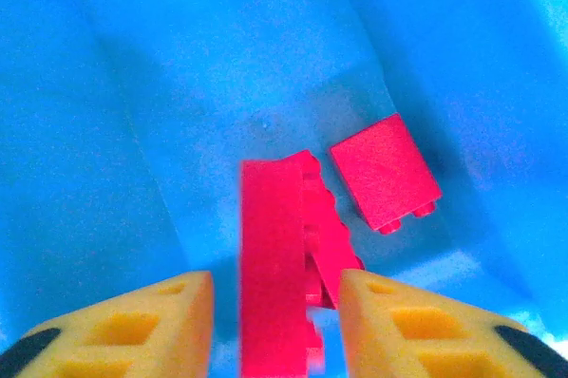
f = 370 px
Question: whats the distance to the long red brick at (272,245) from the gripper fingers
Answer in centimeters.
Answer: 1.7 cm

